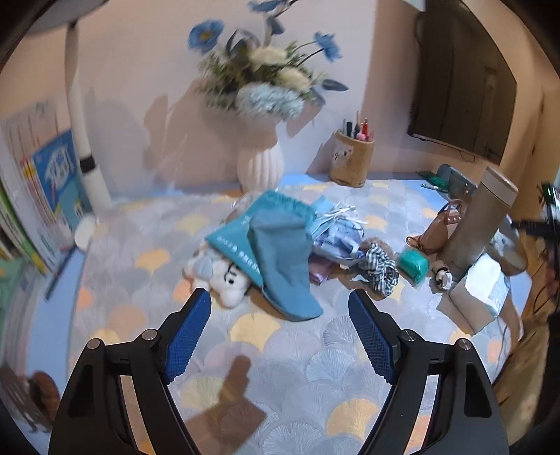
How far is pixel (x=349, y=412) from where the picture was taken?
0.15 metres

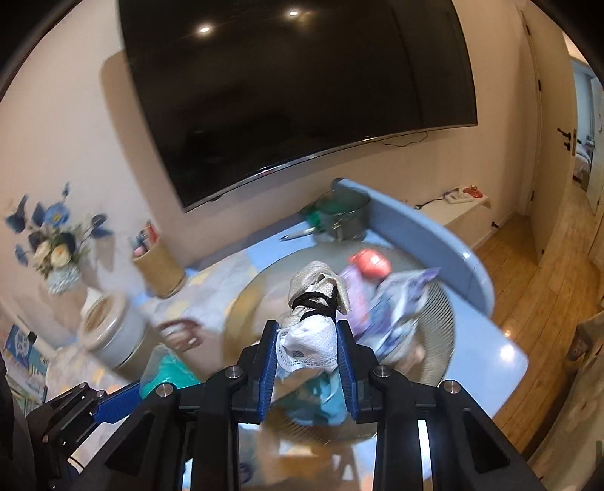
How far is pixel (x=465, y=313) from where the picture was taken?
0.27 metres

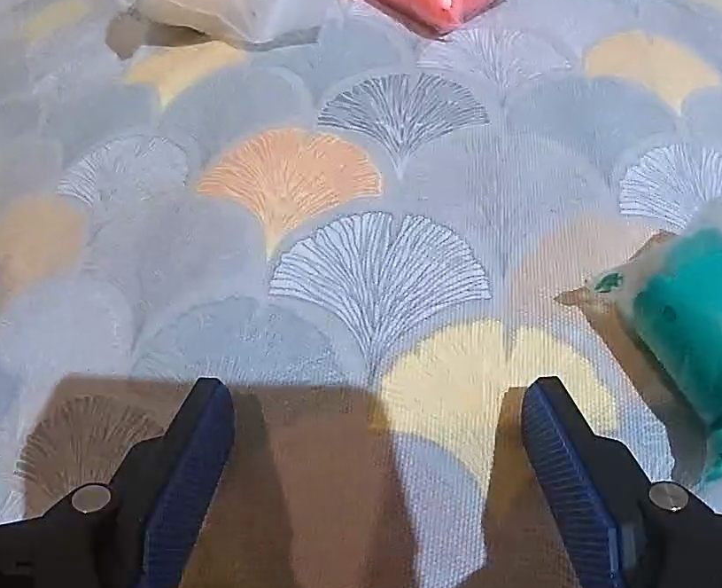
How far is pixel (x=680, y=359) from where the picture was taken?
0.10 metres

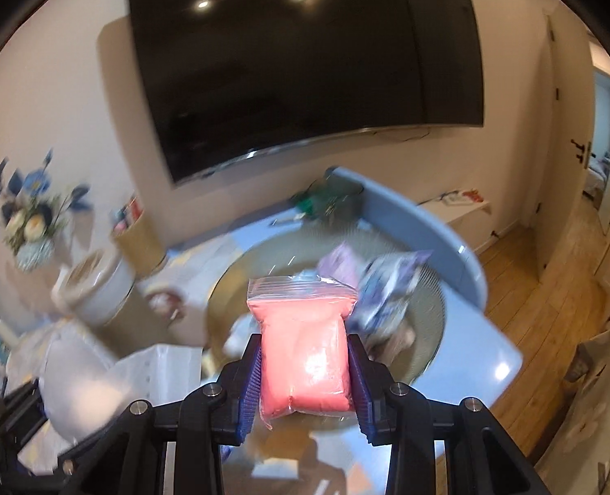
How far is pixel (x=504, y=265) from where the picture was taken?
1.29 metres

